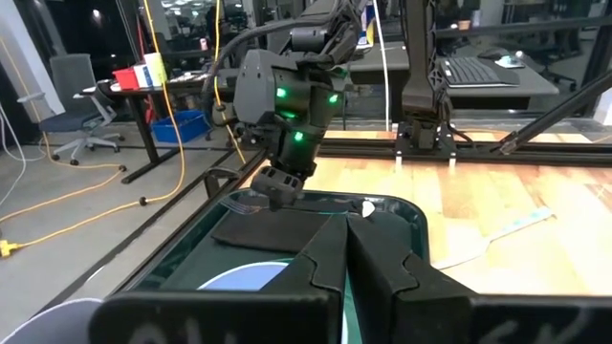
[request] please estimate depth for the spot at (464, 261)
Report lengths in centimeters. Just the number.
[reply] 40
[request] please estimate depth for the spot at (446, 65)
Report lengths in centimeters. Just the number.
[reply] 116
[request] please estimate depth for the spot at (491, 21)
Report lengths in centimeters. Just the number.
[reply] 299
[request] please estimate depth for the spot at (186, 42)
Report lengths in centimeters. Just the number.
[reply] 360
